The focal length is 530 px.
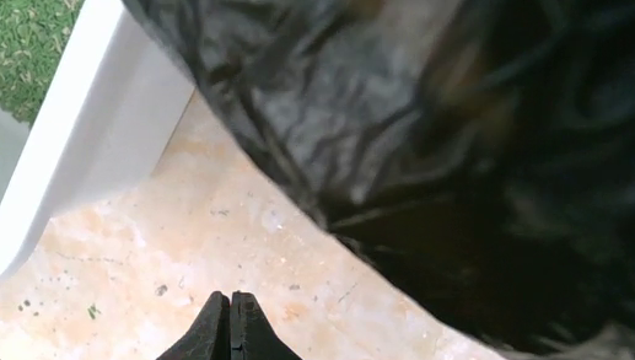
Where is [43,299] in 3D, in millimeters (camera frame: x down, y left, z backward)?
(81, 189, -339)

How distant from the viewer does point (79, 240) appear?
0.332 m

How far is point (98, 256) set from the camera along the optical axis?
330 mm

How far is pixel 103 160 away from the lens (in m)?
0.229

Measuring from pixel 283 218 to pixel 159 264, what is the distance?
0.087 m

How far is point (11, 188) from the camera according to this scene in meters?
0.173

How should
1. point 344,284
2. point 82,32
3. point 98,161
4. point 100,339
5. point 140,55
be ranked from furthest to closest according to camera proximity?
point 100,339 > point 344,284 > point 98,161 > point 140,55 > point 82,32

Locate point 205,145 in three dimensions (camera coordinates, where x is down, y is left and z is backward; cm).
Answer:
(-2.0, 6.7, -31.4)

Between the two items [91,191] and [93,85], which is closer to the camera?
[93,85]

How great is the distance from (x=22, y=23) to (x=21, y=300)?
0.606 feet

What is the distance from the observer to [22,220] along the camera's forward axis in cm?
17.3

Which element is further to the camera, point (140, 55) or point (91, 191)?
point (91, 191)

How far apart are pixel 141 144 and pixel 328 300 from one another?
0.136 m

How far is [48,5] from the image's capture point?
31.3cm

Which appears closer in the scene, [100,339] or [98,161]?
[98,161]

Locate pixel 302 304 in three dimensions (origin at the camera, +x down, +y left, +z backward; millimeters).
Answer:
(73, 9, -309)

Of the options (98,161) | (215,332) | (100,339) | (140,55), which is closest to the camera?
(215,332)

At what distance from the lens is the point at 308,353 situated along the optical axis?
0.309 meters

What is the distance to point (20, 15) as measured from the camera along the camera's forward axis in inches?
12.53

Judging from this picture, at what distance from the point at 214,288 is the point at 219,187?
0.062 metres

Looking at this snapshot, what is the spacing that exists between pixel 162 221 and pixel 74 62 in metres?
0.169

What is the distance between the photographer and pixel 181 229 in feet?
1.047

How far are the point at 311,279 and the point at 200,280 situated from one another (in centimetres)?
6.9
